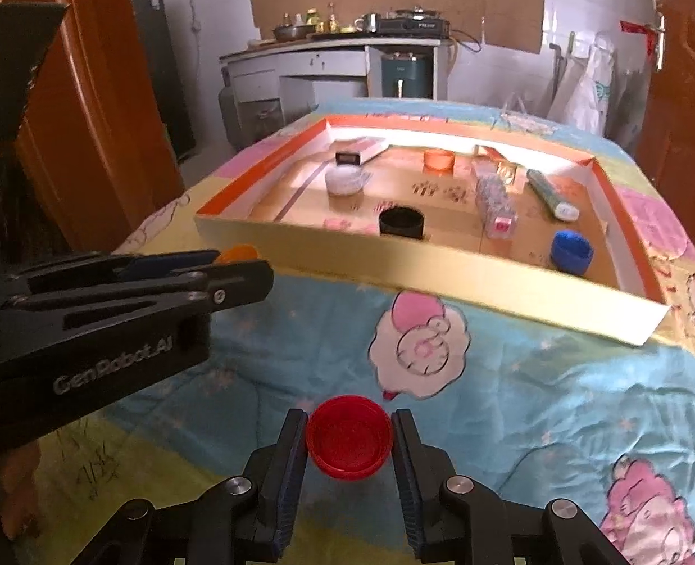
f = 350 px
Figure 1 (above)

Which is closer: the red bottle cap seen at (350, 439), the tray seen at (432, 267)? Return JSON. {"result": "red bottle cap"}
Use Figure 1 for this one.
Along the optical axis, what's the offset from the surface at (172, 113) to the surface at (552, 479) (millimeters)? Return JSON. {"result_mm": -2152}
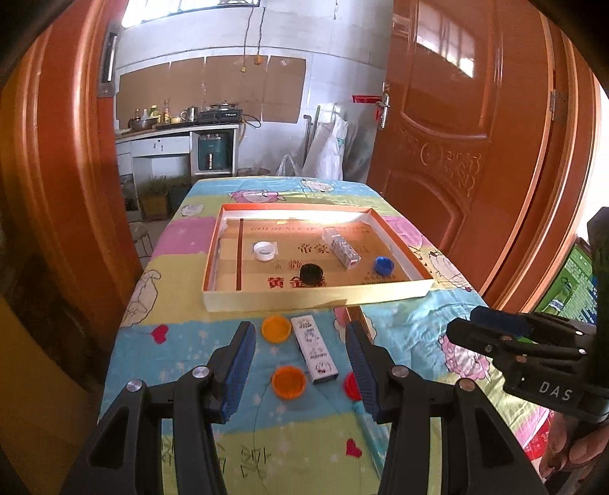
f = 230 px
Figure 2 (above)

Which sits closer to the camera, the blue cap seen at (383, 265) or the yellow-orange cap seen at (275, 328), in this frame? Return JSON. {"result": "yellow-orange cap"}
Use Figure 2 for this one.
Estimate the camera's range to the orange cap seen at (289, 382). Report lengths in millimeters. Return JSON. {"result_mm": 190}
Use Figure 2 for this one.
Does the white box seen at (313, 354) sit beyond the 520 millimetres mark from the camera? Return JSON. {"result": false}
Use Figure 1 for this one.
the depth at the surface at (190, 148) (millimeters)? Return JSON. {"result_mm": 2529}
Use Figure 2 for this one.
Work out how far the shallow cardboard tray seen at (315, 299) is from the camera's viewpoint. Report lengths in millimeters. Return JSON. {"result_mm": 263}
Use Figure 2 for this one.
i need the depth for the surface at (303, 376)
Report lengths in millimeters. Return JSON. {"result_mm": 192}
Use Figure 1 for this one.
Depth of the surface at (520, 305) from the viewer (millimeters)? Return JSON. {"result_mm": 167}
